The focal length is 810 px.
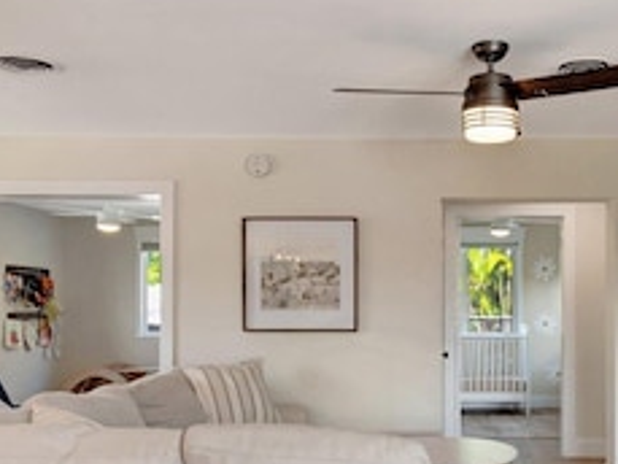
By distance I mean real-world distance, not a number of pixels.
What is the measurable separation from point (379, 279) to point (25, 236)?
5201 millimetres

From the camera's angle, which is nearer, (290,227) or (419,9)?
(419,9)

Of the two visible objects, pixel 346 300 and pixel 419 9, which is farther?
pixel 346 300

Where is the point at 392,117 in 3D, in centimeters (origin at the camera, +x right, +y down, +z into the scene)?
(51, -65, 476)

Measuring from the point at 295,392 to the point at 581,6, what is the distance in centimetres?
323

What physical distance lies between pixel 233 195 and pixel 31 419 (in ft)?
9.27

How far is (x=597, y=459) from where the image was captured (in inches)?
241

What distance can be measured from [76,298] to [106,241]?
737mm

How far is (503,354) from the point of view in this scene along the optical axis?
9207mm

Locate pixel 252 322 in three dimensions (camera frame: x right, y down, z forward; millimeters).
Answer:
(-339, 609, 5405)

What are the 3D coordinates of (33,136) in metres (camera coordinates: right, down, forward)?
(-1.70, -0.58, 5.66)

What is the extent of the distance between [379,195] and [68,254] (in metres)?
5.59

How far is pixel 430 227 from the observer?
17.3 ft

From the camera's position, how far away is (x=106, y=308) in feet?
32.4

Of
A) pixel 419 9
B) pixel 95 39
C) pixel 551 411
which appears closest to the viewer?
pixel 419 9

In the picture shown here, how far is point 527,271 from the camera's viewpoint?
942 cm

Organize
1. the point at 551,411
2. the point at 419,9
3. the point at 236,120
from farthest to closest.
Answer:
the point at 551,411 → the point at 236,120 → the point at 419,9

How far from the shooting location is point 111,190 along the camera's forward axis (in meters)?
5.59

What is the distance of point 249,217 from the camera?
5446 millimetres

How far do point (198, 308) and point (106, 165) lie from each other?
3.58ft

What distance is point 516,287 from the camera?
9.45m

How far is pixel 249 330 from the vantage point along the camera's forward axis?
541 centimetres

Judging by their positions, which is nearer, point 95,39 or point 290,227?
point 95,39
